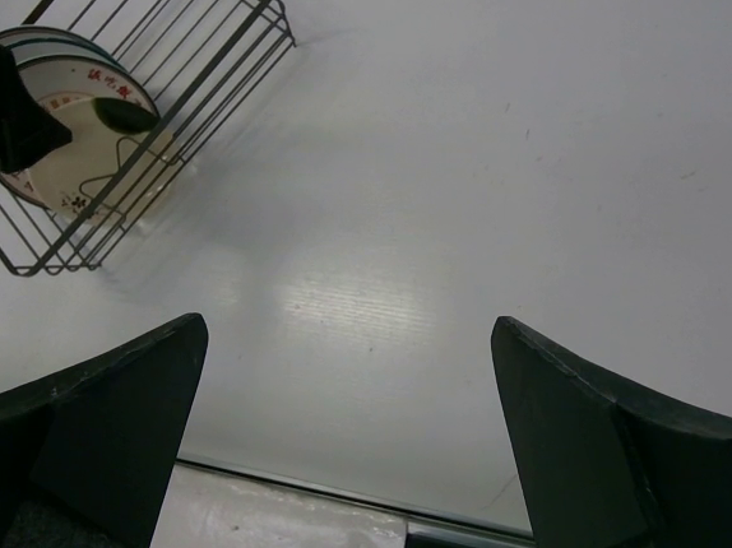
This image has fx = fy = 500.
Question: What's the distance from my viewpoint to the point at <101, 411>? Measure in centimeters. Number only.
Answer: 9.3

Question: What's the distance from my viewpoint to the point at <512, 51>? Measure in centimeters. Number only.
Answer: 50.9

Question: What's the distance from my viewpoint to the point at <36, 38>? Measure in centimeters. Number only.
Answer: 49.7

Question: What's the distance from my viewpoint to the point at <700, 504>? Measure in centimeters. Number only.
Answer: 5.8

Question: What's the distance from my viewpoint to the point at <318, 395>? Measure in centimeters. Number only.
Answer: 50.8

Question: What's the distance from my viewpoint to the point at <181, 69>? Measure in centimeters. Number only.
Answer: 61.0

